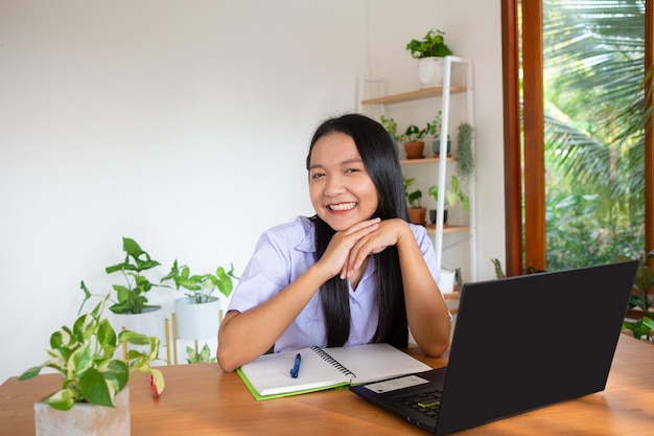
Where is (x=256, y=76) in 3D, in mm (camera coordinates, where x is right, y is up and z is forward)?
(-407, 813, 3764)

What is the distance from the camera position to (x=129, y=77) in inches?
136

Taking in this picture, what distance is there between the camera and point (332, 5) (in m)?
3.95

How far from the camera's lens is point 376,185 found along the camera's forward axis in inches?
63.7

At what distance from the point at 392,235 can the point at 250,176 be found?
2.36 metres

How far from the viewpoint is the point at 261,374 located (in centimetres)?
124

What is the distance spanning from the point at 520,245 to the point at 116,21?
2.37 meters

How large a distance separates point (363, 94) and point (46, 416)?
11.2ft

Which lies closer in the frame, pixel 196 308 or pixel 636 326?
pixel 636 326

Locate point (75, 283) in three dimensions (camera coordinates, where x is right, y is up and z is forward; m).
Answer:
(-1.30, -0.34, 3.38)

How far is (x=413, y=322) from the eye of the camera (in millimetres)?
1504

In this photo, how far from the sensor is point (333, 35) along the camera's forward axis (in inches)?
156

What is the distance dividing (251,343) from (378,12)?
3.11 m

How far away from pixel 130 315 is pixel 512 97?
212 centimetres

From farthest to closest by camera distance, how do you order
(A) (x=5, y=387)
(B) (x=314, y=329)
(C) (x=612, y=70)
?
(C) (x=612, y=70), (B) (x=314, y=329), (A) (x=5, y=387)

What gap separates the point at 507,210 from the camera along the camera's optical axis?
10.6 ft

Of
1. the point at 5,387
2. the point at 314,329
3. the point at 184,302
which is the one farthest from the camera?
the point at 184,302

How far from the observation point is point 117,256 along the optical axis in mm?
3455

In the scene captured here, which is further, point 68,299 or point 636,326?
point 68,299

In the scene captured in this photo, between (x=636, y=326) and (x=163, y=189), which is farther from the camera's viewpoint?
(x=163, y=189)

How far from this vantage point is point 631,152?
2756 millimetres

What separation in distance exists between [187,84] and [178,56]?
6.0 inches

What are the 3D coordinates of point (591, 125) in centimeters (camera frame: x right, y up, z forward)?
(118, 41, 291)
